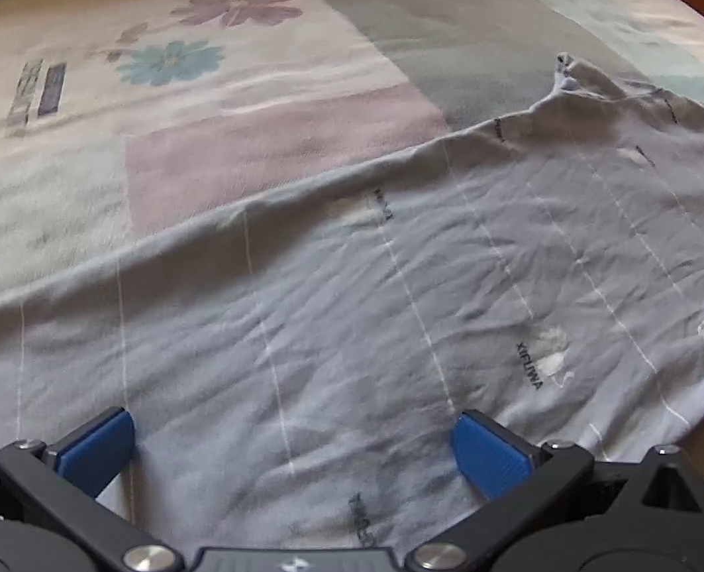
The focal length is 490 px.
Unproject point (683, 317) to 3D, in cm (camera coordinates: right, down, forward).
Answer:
(15.4, 1.3, 19.1)

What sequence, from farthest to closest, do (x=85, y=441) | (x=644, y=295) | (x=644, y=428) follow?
1. (x=644, y=295)
2. (x=644, y=428)
3. (x=85, y=441)

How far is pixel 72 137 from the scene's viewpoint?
0.760ft

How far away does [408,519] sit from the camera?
135mm

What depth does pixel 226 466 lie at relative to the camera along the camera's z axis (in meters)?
0.14

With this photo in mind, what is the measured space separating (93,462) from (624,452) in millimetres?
170

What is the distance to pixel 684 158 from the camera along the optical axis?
0.895 ft

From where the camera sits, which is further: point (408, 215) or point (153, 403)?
point (408, 215)

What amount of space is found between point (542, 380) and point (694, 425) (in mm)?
74

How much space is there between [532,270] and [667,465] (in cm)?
12.2

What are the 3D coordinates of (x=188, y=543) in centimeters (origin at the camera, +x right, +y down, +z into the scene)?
(-4.6, 7.4, 12.3)

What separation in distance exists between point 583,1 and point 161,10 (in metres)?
0.46

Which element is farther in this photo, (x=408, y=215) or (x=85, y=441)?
(x=408, y=215)

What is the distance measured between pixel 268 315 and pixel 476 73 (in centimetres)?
22.7

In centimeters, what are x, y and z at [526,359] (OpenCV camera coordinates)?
(6.4, 2.6, 17.1)

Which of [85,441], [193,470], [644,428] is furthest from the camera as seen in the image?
[644,428]

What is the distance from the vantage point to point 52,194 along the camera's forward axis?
0.20 m

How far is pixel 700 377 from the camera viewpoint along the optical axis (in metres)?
0.17

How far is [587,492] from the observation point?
3.41 inches

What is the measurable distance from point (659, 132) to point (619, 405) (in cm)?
22.6

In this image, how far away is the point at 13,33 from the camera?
320 millimetres

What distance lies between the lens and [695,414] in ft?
0.53

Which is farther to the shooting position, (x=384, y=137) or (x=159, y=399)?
(x=384, y=137)
